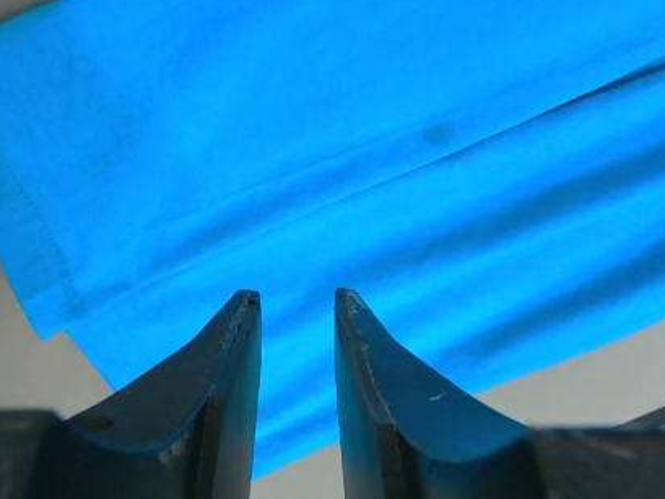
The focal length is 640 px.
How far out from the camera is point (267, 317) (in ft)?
0.850

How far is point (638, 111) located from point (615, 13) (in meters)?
0.040

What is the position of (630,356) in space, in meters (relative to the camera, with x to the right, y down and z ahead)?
(0.143, 0.051, 0.316)

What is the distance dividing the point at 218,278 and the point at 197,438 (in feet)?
0.588

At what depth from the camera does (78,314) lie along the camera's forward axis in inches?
9.35

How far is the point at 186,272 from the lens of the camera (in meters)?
0.242

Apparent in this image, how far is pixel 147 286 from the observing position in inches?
9.51

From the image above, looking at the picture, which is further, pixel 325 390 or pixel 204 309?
pixel 325 390

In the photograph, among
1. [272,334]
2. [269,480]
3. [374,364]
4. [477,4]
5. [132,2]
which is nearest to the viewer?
[374,364]

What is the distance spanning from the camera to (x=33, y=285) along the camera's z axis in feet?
0.736

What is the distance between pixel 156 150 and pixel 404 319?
0.408 ft

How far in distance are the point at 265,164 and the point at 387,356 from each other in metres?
0.136

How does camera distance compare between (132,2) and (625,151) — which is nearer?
(132,2)

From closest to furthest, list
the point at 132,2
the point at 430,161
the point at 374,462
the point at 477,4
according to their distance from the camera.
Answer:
the point at 374,462 < the point at 132,2 < the point at 477,4 < the point at 430,161

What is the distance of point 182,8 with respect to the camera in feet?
0.636

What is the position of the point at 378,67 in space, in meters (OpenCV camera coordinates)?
(0.015, -0.062, 0.217)

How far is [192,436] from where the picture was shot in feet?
0.229

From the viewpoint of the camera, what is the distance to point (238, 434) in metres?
0.094

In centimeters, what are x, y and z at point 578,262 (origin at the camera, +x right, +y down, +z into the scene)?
(10.2, 0.5, 27.3)

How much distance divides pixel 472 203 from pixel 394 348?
15.0cm

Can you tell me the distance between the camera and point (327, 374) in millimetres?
282

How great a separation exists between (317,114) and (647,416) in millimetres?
246

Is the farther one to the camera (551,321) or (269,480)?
(269,480)
